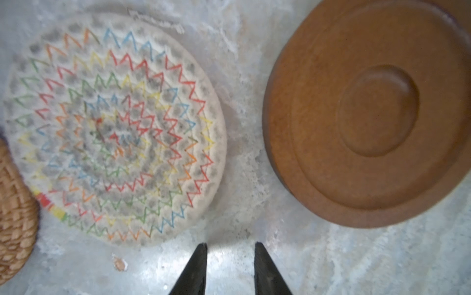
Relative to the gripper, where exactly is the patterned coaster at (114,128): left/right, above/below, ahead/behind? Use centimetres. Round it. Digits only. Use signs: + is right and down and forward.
[-6, -6, 1]

